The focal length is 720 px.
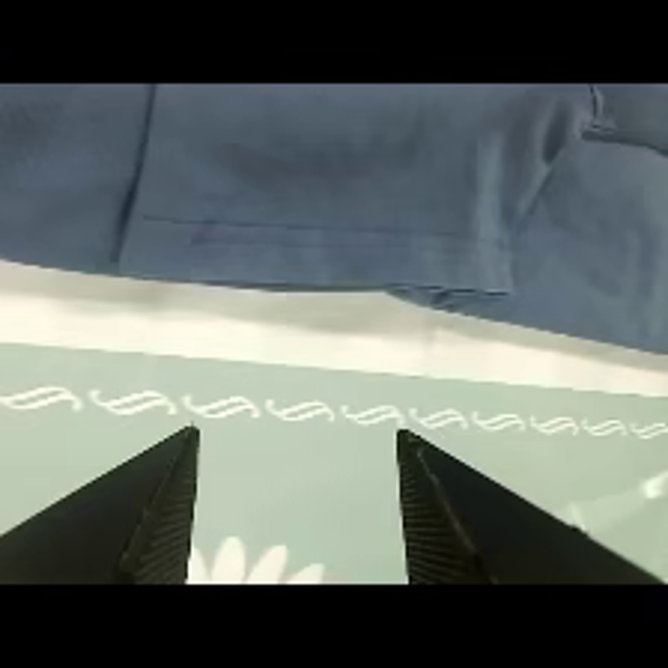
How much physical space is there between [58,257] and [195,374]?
0.066 m

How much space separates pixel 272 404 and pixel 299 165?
0.317ft

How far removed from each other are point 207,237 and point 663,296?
24.3 cm

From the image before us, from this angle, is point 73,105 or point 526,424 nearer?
point 73,105

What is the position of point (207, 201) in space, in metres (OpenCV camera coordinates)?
(-0.039, -0.055, 0.272)

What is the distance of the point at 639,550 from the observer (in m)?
0.394

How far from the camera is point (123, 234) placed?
261 mm

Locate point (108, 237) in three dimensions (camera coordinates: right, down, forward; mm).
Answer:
(-73, -39, 259)

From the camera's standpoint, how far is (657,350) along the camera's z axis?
378 mm

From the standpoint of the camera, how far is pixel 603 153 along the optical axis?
34.6 centimetres

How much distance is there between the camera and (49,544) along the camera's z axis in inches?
3.05

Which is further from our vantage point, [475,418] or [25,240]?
[475,418]

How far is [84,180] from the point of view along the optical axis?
0.253 meters

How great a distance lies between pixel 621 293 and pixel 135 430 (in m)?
0.248

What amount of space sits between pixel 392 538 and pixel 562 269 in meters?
0.152

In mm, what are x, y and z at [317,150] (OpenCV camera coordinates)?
(3, -78, 288)

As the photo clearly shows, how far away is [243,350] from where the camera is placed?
285 millimetres

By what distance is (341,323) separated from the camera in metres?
0.302

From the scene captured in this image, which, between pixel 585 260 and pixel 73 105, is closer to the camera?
pixel 73 105

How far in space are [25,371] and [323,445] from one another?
123 millimetres

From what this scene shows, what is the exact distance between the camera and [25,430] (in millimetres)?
254
